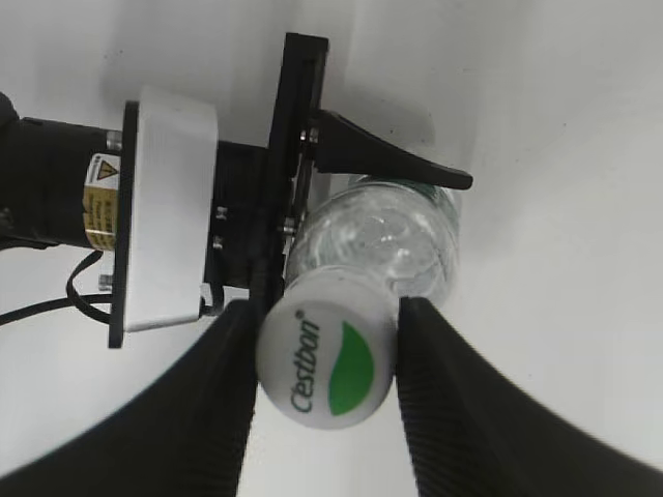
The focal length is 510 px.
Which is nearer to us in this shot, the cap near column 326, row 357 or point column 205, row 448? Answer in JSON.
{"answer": "point column 205, row 448"}
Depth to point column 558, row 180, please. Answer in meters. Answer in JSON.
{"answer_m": 0.281}
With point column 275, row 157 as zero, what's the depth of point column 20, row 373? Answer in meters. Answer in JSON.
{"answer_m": 0.152}
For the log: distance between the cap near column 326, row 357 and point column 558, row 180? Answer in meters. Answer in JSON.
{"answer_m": 0.213}
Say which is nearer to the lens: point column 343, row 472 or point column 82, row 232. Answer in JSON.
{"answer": "point column 82, row 232"}
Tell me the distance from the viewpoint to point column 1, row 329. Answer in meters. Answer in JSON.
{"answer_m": 0.379}
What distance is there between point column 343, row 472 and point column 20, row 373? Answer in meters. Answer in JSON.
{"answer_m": 0.250}
